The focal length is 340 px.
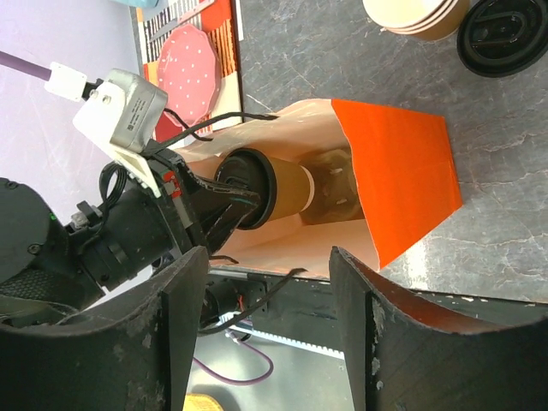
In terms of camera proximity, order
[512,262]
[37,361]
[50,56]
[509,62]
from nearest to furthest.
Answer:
[37,361]
[509,62]
[512,262]
[50,56]

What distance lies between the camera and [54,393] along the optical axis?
0.166ft

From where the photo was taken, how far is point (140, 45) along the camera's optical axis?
0.79 metres

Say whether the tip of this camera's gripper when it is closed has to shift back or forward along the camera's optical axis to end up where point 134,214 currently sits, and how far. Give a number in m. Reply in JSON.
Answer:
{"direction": "forward", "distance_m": 0.084}

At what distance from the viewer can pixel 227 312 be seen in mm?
666

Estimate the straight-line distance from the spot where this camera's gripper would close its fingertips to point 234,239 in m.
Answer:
0.23

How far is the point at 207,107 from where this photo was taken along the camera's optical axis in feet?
2.16

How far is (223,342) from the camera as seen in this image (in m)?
0.74

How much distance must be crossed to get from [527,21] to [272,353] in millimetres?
622

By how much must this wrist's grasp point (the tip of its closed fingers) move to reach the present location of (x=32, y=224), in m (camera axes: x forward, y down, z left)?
(0.007, -0.012, 0.111)

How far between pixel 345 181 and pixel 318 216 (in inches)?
2.51

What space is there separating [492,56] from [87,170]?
2.660 feet

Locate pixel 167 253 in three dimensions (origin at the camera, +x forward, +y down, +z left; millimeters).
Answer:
(259, 36, 81)

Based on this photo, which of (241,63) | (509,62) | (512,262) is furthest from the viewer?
(241,63)

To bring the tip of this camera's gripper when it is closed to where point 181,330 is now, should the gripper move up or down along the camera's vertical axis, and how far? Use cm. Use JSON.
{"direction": "down", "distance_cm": 1.9}

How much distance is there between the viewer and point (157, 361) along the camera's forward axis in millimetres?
85

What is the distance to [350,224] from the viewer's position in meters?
0.45

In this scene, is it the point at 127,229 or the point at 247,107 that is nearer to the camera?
the point at 127,229

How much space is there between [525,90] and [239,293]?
0.55 m

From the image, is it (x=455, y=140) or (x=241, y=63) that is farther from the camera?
(x=241, y=63)

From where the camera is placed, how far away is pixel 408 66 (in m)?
0.42

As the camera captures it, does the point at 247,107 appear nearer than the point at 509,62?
No

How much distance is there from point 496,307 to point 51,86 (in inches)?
19.18

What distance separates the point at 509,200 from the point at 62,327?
0.44 metres

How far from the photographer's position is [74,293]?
20.5 centimetres

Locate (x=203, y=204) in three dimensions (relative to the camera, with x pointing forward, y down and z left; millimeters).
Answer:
(273, -2, 56)

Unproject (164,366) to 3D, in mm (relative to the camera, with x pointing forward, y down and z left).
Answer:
(91, 44, 30)
